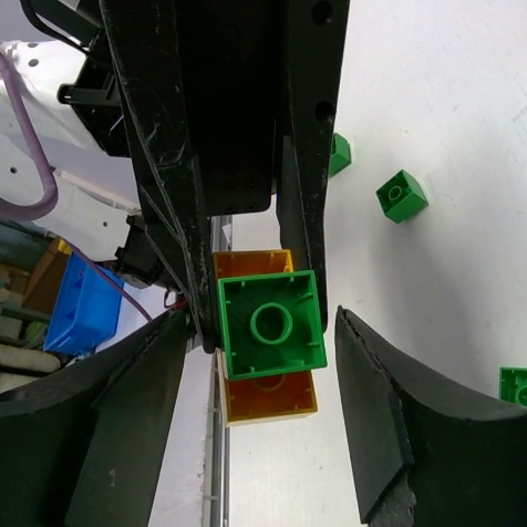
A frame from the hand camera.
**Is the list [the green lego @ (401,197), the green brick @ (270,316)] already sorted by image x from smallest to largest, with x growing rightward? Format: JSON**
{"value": "no"}

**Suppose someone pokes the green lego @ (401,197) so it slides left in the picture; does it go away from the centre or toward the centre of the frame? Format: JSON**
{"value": "toward the centre"}

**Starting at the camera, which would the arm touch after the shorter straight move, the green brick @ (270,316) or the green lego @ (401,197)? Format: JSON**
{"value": "the green brick"}

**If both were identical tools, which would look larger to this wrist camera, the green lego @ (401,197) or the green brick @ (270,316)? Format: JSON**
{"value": "the green brick"}

